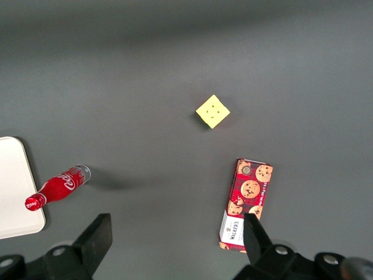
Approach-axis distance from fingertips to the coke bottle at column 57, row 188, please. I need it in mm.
About 297 millimeters.

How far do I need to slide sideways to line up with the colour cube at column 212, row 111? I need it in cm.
Right by 6.2 centimeters.

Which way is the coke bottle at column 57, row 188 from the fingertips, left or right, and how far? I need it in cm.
Left by 26.5 centimeters.

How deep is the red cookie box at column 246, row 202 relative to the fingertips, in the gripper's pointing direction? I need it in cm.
About 39.1 centimeters.

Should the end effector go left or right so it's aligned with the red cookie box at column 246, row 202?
Right.

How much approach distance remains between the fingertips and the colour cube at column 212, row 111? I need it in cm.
About 37.0 centimeters.

